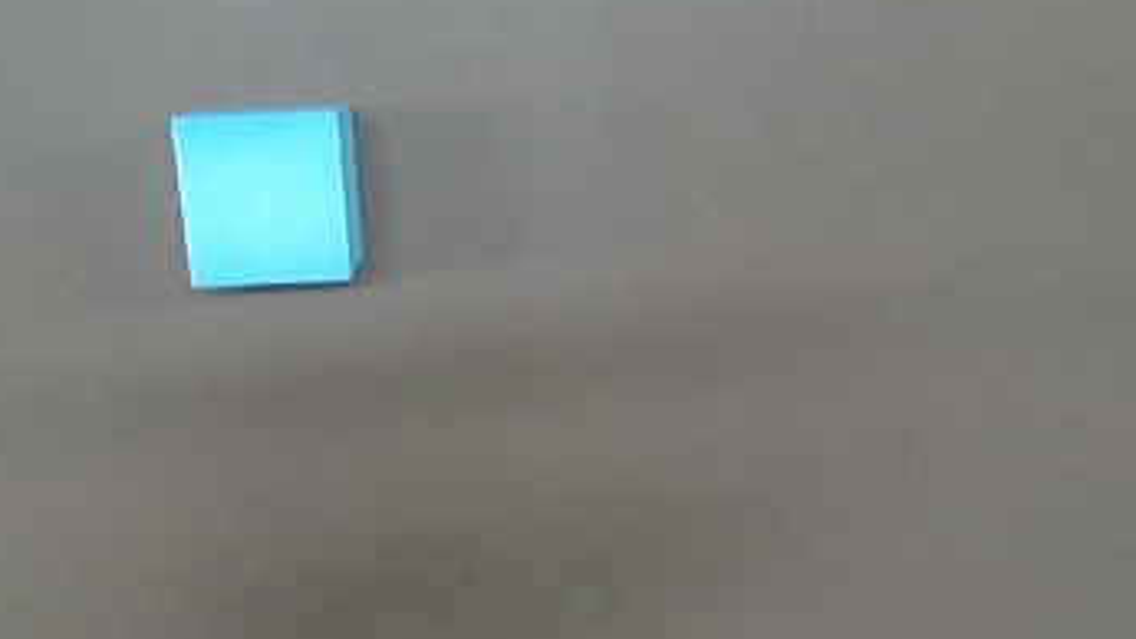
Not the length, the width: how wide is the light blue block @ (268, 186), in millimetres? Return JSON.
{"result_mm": 63}

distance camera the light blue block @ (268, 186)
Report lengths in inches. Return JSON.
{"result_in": 18.3}

